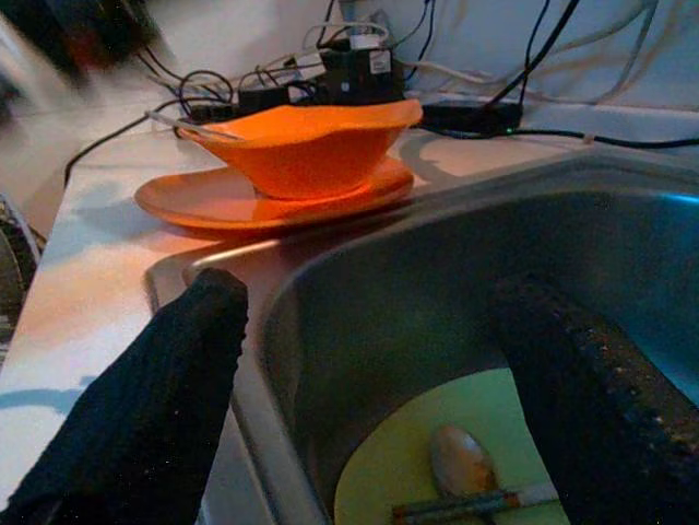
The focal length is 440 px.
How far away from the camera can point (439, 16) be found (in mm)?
640

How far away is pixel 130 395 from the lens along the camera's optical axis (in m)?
0.062

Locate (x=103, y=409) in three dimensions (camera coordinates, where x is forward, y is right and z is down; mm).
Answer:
(60, -34, 21)

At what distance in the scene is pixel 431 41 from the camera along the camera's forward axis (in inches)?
26.33

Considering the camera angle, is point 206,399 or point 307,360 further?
point 307,360

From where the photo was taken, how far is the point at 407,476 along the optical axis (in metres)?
0.305

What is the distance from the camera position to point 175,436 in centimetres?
6.4

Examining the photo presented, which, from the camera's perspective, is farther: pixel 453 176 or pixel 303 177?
pixel 453 176

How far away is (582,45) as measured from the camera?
45.9 cm

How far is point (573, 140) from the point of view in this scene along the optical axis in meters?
0.450

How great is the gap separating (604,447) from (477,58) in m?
0.620

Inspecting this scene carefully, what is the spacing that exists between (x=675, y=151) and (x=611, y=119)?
69 mm

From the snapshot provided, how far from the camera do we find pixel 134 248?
324mm

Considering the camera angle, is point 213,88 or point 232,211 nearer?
point 232,211

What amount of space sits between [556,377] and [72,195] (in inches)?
21.91

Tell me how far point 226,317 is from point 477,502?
0.859 ft

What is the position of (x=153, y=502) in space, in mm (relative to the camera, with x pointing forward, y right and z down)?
(60, -27, 34)
